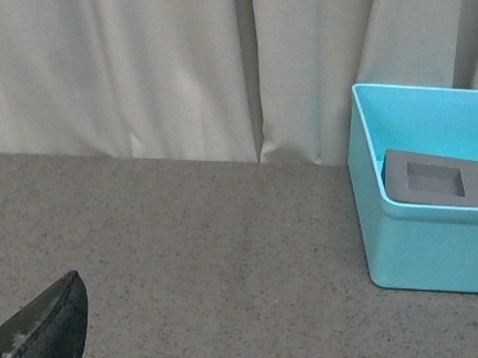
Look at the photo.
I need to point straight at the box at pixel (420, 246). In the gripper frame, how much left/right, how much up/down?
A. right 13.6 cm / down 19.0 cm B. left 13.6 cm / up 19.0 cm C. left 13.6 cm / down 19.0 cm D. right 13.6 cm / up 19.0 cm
A
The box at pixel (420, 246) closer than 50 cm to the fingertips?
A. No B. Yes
B
